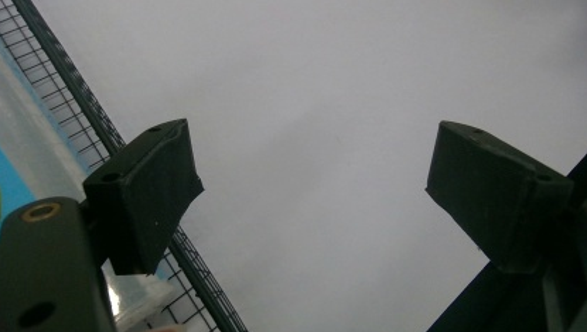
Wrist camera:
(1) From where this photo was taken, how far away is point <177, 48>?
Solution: 23.8cm
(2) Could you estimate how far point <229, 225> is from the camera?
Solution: 19.3cm
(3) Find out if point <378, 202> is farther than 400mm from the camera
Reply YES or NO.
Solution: NO
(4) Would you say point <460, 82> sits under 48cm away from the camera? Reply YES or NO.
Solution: YES
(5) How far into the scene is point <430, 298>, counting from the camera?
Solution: 19.1cm
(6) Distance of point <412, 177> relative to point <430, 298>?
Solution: 8.1cm
